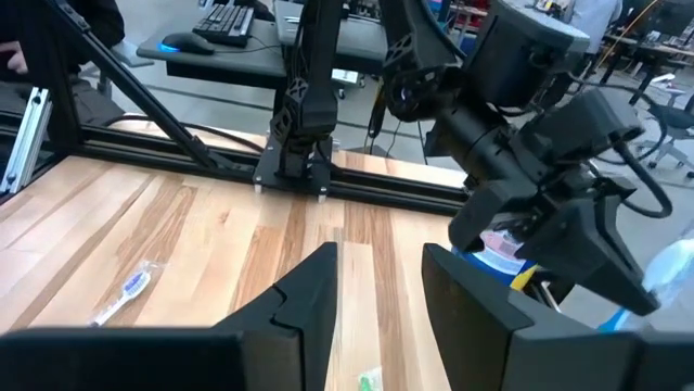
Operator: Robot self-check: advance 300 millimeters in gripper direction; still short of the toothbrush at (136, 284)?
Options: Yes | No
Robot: No
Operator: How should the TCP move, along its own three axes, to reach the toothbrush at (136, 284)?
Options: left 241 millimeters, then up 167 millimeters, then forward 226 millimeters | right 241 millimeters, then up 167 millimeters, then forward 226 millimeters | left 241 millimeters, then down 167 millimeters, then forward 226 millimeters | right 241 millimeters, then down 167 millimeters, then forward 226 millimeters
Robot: left 241 millimeters, then down 167 millimeters, then forward 226 millimeters
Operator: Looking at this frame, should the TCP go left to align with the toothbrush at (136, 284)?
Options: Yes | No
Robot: Yes
